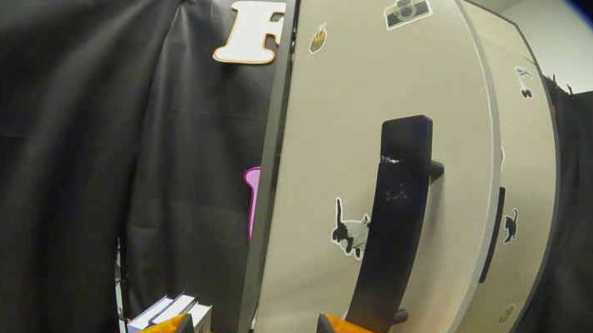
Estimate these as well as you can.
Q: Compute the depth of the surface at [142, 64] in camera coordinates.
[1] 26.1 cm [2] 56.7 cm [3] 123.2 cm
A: 2
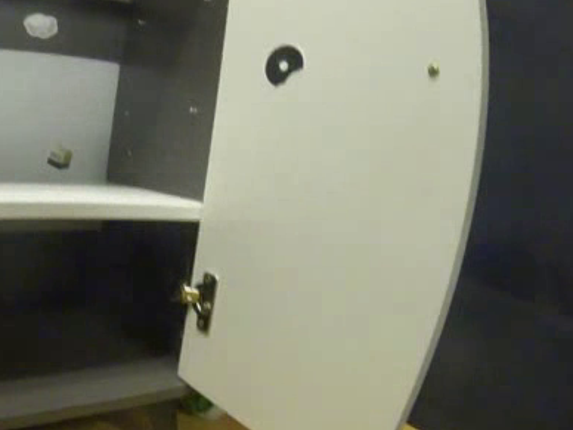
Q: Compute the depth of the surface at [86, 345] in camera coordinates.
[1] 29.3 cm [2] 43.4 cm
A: 2
